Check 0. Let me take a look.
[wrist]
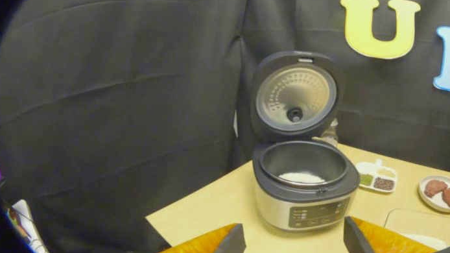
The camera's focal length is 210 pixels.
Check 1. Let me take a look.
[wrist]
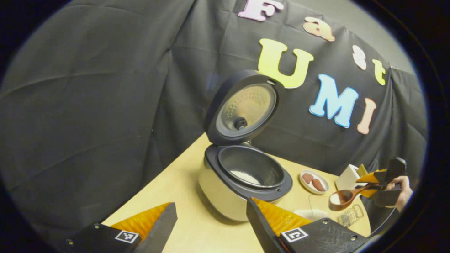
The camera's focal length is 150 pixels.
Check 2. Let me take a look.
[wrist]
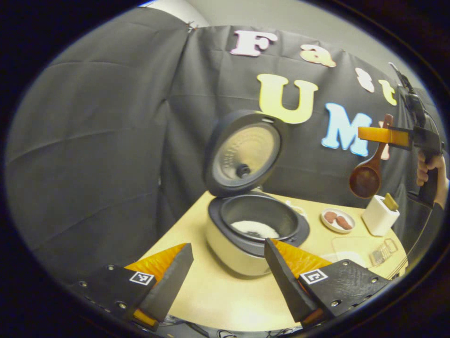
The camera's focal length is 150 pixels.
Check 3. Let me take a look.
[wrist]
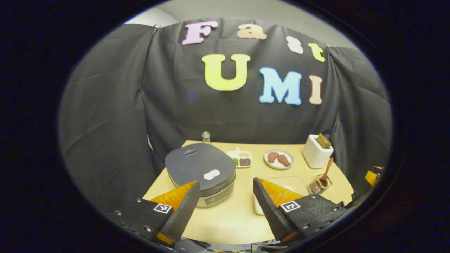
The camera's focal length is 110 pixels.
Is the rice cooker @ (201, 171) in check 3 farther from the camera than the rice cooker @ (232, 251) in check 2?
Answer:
yes
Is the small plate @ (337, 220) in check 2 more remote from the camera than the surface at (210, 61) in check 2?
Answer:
no
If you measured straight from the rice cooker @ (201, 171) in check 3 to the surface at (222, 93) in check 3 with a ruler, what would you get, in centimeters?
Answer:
64.9 centimeters
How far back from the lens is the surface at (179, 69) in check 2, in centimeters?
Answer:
74.1 centimeters
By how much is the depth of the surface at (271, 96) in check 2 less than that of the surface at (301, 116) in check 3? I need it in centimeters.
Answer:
11.5 centimeters
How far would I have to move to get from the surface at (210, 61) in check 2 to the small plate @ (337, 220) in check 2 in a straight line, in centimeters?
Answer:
129.1 centimeters
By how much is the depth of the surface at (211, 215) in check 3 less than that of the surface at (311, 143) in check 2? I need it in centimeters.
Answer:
43.0 centimeters
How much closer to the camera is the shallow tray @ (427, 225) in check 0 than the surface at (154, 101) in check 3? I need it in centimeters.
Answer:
48.6 centimeters
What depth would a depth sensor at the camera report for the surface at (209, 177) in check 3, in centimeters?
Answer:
32.9 centimeters
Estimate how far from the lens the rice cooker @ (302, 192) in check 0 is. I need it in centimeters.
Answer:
37.7 centimeters
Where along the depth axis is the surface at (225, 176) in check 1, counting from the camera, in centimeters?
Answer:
34.0 centimeters
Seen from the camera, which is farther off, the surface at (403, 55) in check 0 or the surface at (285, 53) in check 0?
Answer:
the surface at (403, 55) in check 0
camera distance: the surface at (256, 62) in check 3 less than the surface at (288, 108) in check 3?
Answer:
yes
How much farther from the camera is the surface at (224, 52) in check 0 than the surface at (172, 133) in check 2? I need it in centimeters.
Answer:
14.9 centimeters
